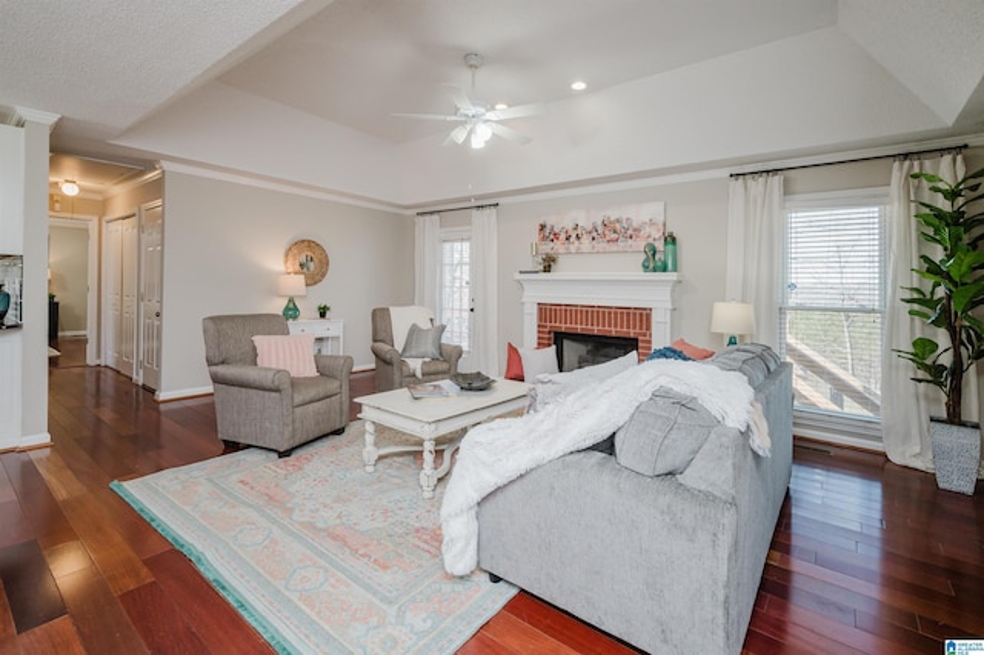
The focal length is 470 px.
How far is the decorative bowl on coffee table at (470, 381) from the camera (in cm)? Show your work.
Endpoints: (453, 382), (495, 380)
Actual size ≈ 30.5 cm
Size in pixels = √((495 - 453)² + (382 - 380)²) = 42 px
Distance = focal length × actual size / size in pixels = 470 × 30.5 / 42 = 341.3 cm
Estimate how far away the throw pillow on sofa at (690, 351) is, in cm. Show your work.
Endpoints: (672, 342), (710, 357)
Actual size ≈ 29.6 cm
Size in pixels = √((710 - 672)² + (357 - 342)²) = 41 px
Distance = focal length × actual size / size in pixels = 470 × 29.6 / 41 = 339.3 cm
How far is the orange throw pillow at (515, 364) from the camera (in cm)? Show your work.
Endpoints: (511, 343), (509, 379)
Actual size ≈ 36.0 cm
Size in pixels = √((511 - 509)² + (379 - 343)²) = 36 px
Distance = focal length × actual size / size in pixels = 470 × 36.0 / 36 = 470.0 cm
